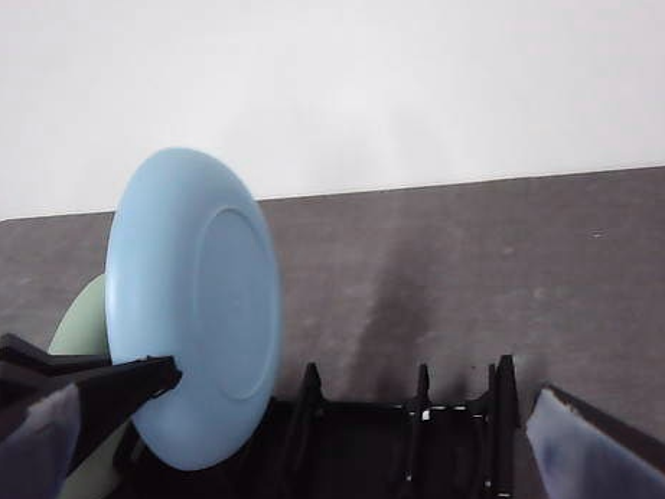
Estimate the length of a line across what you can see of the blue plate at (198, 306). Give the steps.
Physical size ≈ 19.6 cm
Edge pixels: (193, 150), (193, 469)
Apparent size = 469 − 150 = 319 px
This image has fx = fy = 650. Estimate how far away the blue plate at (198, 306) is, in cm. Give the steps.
Distance from the camera = focal length × physical size / apparent size = 650 × 19.6 / 319 = 39.9 cm
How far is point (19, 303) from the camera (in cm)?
86.1
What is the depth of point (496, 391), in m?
0.48
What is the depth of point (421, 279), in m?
0.70
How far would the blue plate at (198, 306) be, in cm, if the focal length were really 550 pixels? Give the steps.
Distance from the camera = focal length × physical size / apparent size = 550 × 19.6 / 319 = 33.8 cm
